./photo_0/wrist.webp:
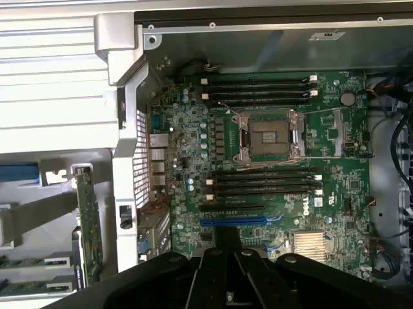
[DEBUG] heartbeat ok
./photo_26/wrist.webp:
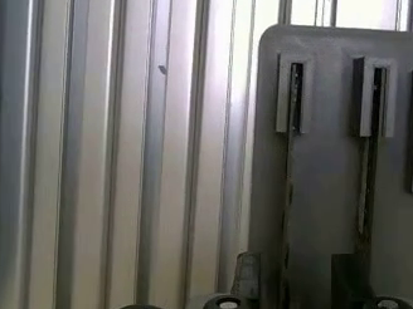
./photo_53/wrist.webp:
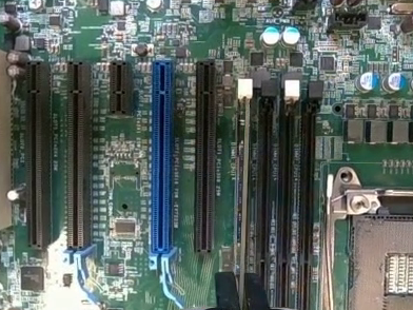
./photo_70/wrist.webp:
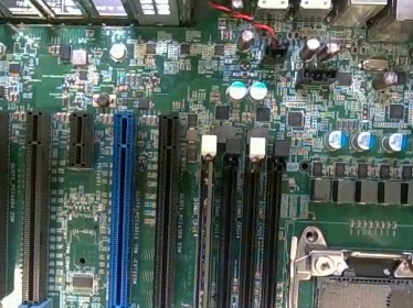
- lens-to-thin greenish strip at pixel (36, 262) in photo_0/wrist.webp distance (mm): 368
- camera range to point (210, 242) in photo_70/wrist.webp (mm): 201
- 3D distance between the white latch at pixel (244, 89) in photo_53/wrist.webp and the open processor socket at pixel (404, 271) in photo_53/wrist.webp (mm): 117
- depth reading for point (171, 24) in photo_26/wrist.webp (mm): 243
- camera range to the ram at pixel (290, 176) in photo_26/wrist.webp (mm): 212
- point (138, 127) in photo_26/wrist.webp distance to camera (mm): 250
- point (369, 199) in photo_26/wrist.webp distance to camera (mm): 212
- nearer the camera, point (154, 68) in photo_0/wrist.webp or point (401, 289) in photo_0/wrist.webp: point (154, 68) in photo_0/wrist.webp
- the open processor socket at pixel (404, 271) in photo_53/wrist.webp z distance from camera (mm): 198
